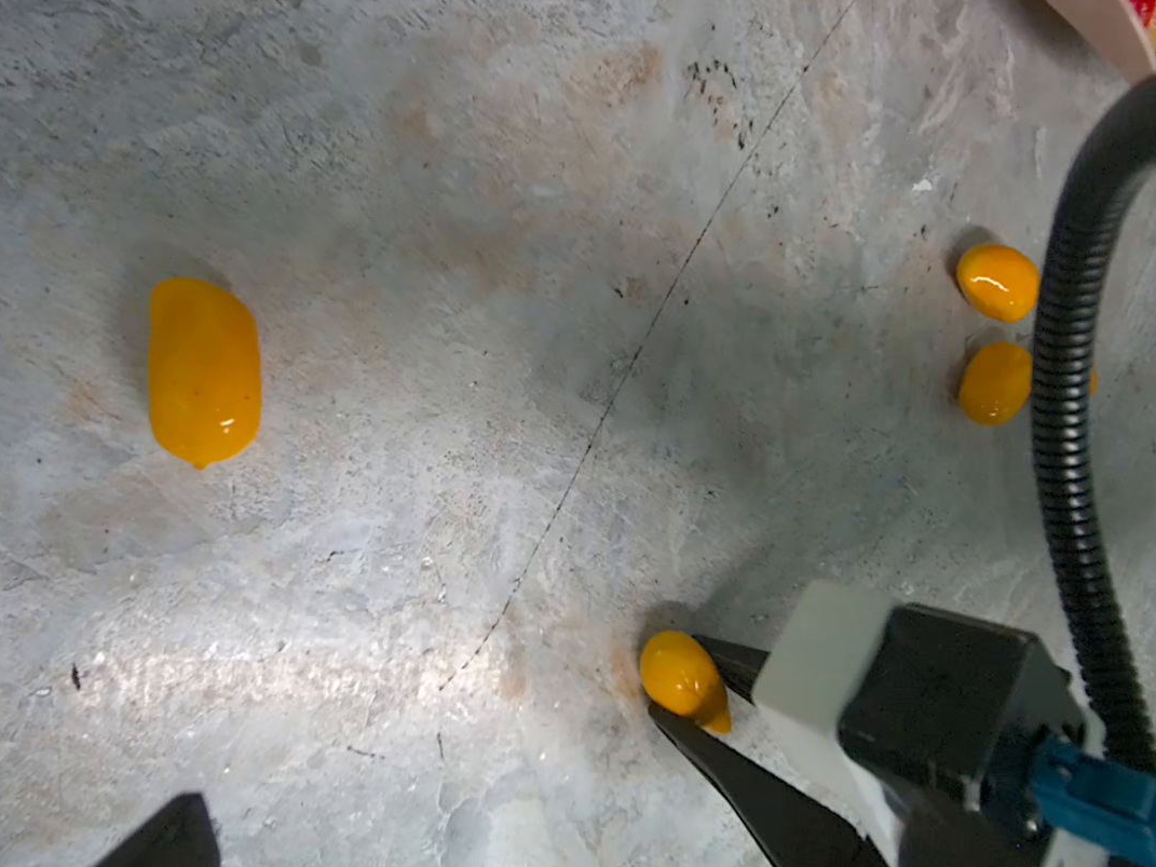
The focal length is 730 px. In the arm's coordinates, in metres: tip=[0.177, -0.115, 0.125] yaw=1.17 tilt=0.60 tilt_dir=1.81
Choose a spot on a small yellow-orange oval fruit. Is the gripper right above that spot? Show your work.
Small yellow-orange oval fruit: pixel (682, 675)
Spot straight below the gripper: (351, 555)
Error right in the picture ≈ 0.098 m
Error up in the picture ≈ -0.047 m
Picture right, in the arm's axes = (cos(yaw), sin(yaw)) = (cos(1.17), sin(1.17)) = (0.390, 0.921)
Picture up, in the arm's axes = (-sin(yaw), cos(yaw)) = (-0.921, 0.390)
Move = error right · picture right + error up · picture up = 0.098 · (0.390, 0.921) + (-0.047) · (-0.921, 0.390) = (0.082, 0.072) m
Target = tip + move = (0.177, -0.115) + (0.082, 0.072) = (0.259, -0.043) m
Length of the move = √(0.082² + 0.072²) = 0.109 m
Lined up (within 0.02 m)? 0.109 ≥ 0.02, so no
